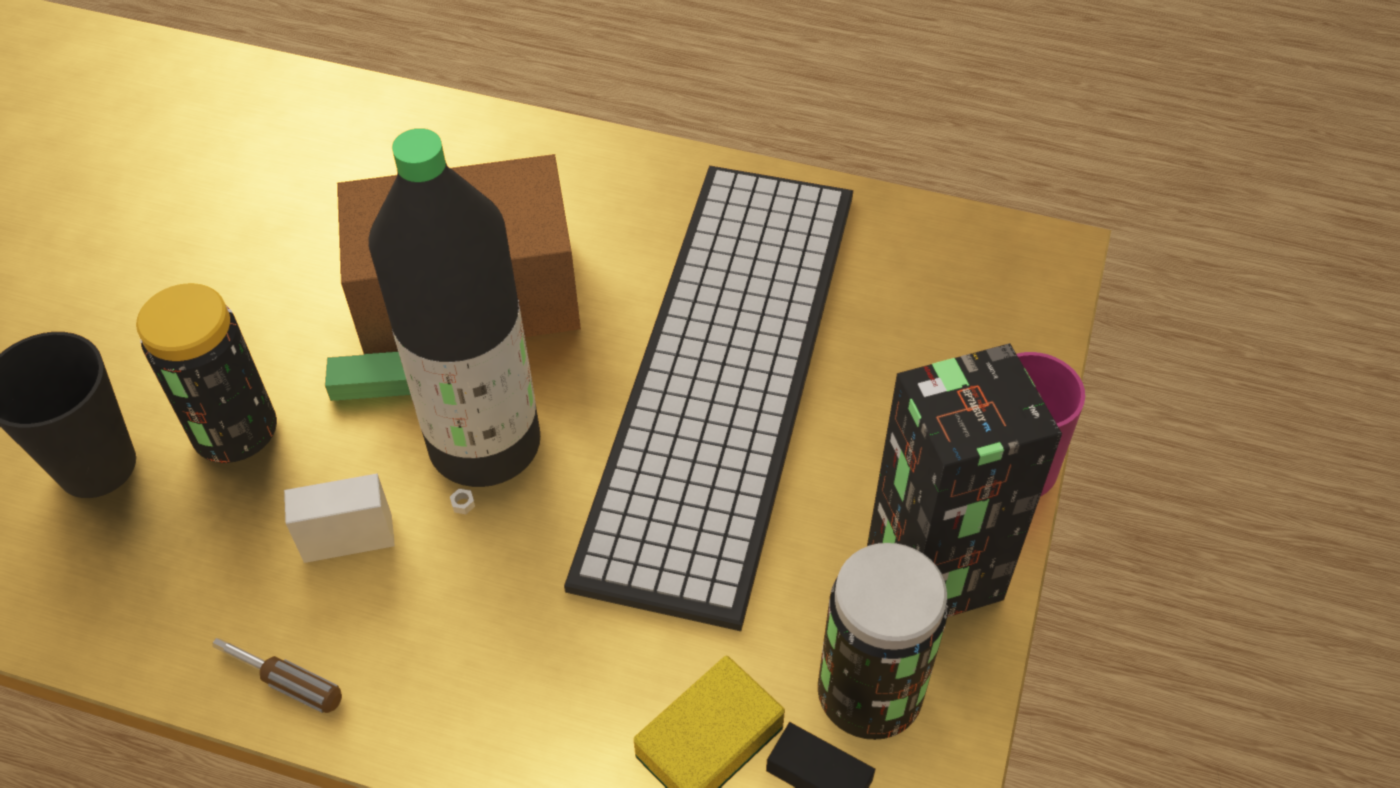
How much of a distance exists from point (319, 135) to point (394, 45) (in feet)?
4.36

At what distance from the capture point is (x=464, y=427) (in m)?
1.01

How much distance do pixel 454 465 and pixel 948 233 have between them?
473 millimetres

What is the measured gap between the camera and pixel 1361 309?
217.6 centimetres

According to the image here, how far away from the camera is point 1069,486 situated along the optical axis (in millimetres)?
1990

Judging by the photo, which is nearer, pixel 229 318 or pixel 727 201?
pixel 229 318

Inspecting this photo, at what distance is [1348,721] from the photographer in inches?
70.10

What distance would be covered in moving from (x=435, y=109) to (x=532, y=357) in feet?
1.03

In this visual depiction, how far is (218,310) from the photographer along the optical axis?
99.3cm

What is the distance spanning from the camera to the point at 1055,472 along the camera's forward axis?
1.05 meters

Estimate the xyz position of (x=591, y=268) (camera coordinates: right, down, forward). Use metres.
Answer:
(-0.092, -0.106, 1.204)

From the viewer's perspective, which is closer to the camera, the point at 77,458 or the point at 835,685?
the point at 835,685

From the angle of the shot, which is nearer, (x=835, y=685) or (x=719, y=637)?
(x=835, y=685)

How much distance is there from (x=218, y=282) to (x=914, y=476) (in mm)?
639

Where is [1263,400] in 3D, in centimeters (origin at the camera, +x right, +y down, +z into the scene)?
(82.5, 1.0, 207.6)

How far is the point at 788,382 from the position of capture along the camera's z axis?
111.0 cm

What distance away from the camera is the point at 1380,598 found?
6.176ft
